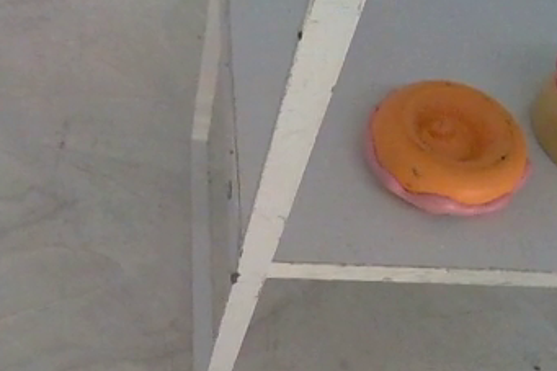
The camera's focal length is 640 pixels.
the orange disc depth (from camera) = 23.5 centimeters
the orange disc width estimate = 5.9 centimeters
